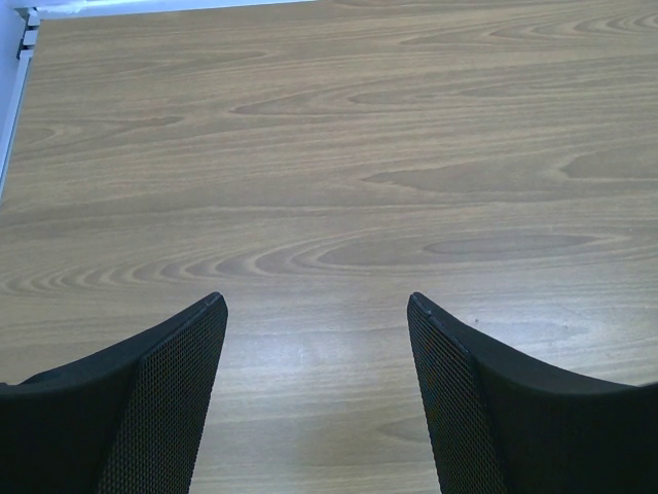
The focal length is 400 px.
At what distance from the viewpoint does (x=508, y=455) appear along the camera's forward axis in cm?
6.6

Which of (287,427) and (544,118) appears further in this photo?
(544,118)

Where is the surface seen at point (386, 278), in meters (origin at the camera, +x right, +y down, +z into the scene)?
(0.048, 0.023, 0.354)

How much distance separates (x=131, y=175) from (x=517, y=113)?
1.282ft

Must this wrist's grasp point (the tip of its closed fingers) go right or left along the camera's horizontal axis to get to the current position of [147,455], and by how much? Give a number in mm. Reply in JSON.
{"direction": "left", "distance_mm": 34}

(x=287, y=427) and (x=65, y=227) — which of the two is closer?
(x=287, y=427)

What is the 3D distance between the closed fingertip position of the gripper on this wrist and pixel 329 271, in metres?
0.209

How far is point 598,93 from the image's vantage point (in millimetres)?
406

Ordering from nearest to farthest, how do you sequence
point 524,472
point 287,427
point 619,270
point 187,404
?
1. point 524,472
2. point 187,404
3. point 287,427
4. point 619,270

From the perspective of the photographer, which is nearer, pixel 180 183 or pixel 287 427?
pixel 287 427

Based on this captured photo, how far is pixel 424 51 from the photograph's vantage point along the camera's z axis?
0.430 metres

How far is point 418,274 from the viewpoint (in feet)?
1.163

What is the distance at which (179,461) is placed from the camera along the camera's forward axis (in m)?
0.105

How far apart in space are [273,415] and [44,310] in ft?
0.747

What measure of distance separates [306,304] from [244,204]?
11.4 centimetres

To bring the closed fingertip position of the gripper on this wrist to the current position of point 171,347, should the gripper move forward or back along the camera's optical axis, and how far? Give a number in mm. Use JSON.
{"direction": "back", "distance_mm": 49}

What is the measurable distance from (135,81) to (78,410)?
0.457 m

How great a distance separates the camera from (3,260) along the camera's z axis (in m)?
0.373

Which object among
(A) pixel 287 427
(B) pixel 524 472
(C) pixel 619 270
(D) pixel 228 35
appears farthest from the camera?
(D) pixel 228 35

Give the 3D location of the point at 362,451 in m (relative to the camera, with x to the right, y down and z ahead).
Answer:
(0.024, 0.155, 0.312)

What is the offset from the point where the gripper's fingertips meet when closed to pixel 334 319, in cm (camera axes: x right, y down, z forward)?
(0.9, 3.9, 19.6)

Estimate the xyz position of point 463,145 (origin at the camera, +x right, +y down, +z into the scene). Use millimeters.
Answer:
(129, -104, 393)

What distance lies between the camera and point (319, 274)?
358 millimetres

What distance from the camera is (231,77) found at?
429 millimetres

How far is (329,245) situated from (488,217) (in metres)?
0.148

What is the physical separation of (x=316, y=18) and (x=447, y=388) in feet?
1.515

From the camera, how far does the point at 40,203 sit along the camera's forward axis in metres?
0.391
